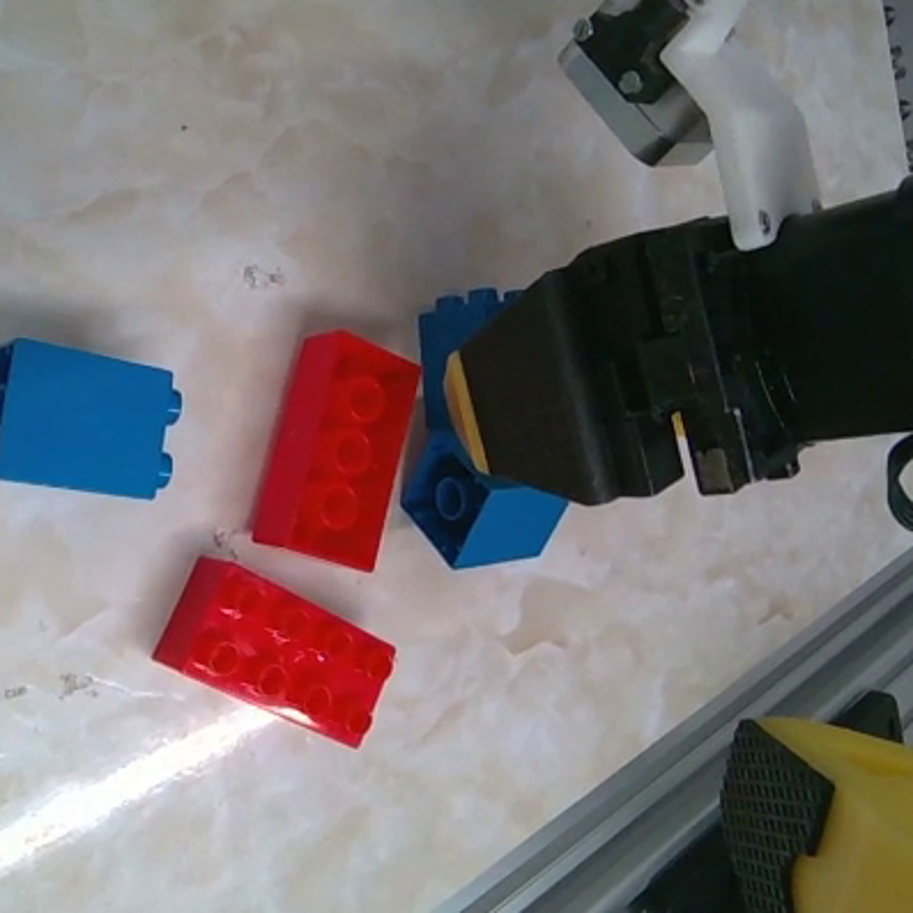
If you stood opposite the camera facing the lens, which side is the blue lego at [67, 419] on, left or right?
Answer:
right
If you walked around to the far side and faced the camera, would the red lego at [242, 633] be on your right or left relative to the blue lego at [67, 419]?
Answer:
left
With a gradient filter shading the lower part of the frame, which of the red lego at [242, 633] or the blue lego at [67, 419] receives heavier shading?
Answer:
the red lego
